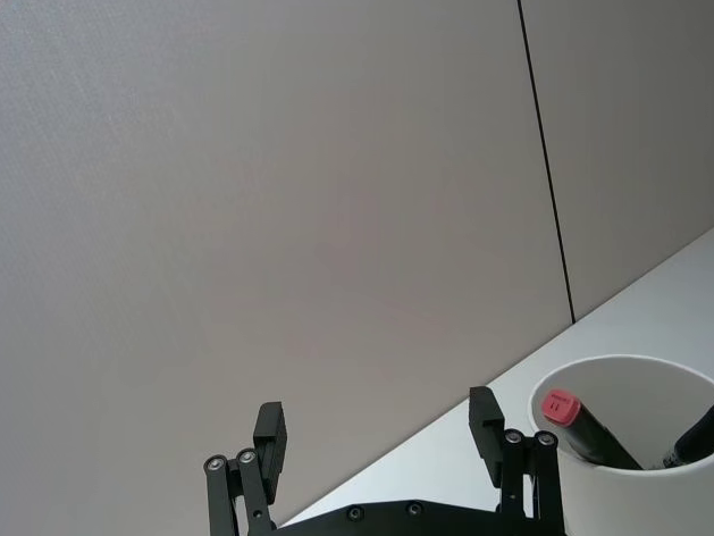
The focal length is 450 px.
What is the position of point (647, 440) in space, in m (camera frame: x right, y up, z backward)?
(0.156, -0.092, -0.237)

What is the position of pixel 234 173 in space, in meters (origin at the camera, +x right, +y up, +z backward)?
(-0.083, 0.064, -0.302)

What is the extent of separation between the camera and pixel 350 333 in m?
0.36

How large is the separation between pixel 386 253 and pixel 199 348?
0.16m

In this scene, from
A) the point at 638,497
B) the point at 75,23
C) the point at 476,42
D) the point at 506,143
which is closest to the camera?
the point at 638,497

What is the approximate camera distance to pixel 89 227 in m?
0.27

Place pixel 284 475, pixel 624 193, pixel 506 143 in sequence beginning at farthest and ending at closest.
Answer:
pixel 624 193, pixel 506 143, pixel 284 475

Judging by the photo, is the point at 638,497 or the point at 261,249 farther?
the point at 261,249

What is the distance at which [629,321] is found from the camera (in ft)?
1.56

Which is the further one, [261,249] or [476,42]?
[476,42]

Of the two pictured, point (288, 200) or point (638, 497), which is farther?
point (288, 200)

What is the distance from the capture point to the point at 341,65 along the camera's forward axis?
1.076 feet

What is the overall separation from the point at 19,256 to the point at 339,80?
0.23m

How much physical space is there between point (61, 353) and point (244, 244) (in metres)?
0.13

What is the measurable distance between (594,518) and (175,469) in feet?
0.85

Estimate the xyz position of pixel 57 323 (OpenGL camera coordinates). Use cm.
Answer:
(-17.8, -3.3, -26.5)

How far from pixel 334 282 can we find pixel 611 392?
0.651 ft

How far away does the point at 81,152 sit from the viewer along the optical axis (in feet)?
0.85

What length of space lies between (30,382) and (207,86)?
20.9cm

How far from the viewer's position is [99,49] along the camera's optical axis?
25.5 cm

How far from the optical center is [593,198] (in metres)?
0.49

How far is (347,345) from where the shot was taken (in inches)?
14.37

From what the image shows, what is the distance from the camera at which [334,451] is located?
0.37 m
